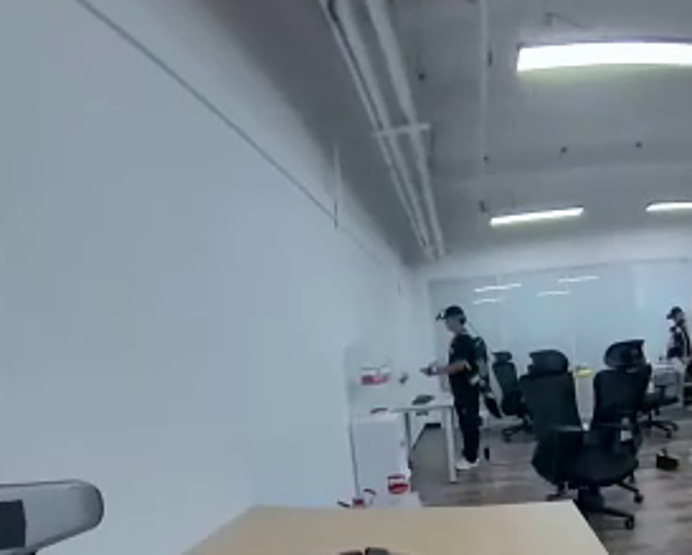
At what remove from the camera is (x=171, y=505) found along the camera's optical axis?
2.558 feet

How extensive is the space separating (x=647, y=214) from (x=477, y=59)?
3.230 metres

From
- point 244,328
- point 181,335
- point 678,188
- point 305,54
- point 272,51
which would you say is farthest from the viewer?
point 678,188

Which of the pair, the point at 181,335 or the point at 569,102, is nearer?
the point at 181,335

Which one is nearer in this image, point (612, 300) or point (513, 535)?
point (513, 535)

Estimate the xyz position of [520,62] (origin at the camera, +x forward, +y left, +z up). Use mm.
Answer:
(1930, -925, 1223)

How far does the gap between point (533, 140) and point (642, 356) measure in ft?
9.591

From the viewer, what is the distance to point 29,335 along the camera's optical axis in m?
0.581

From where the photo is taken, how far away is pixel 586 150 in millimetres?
4214

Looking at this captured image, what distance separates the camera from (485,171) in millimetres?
4945

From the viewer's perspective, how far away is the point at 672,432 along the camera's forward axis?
121.58 inches

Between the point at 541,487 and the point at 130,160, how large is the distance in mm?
3259

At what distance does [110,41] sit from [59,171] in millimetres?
414

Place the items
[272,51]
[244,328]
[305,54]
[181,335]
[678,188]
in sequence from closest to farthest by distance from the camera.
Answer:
1. [181,335]
2. [244,328]
3. [272,51]
4. [305,54]
5. [678,188]

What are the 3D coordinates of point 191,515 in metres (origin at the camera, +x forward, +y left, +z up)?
(0.830, 0.415, -0.596)

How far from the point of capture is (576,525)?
0.685 metres

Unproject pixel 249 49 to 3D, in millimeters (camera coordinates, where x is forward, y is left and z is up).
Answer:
(1609, 421, 1009)

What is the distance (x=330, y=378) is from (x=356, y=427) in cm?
38.0

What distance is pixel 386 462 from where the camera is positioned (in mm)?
2023

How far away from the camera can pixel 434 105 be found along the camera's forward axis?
3.575 metres

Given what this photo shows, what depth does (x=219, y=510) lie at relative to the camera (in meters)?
0.934

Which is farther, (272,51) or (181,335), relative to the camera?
(272,51)

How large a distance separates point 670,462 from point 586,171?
3672 millimetres
